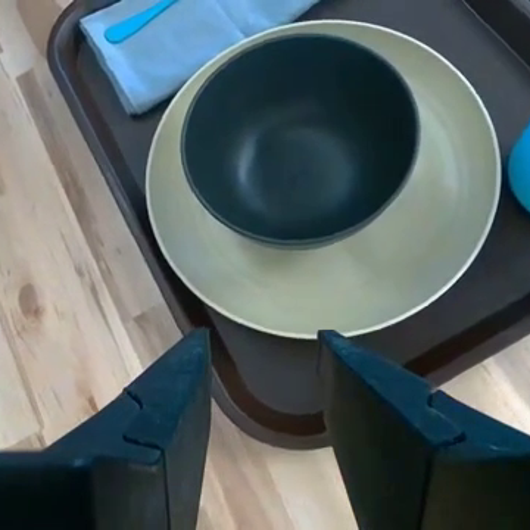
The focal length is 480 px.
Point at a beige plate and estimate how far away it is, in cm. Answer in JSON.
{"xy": [349, 286], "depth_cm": 34.5}
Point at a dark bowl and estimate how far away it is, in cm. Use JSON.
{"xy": [299, 139], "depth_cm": 36.0}
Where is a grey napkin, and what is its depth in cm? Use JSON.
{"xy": [149, 64], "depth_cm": 42.7}
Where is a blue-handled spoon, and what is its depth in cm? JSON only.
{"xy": [130, 27], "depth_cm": 44.1}
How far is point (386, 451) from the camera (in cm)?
7.0
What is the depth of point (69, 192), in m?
0.423
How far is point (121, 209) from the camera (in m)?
0.378
